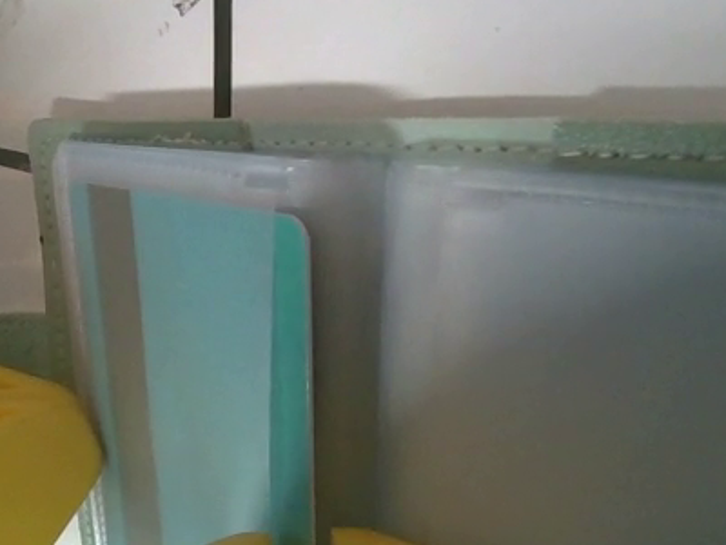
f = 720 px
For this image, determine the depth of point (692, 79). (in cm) Roughly 6.6 centimetres.
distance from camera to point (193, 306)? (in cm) The depth is 10.4 centimetres.
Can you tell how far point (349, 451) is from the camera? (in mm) Its depth is about 87 millimetres.
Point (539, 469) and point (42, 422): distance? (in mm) Roughly 79 millimetres in a straight line.
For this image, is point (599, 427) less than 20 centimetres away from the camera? yes
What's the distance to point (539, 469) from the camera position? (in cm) About 7.4 centimetres from the camera.
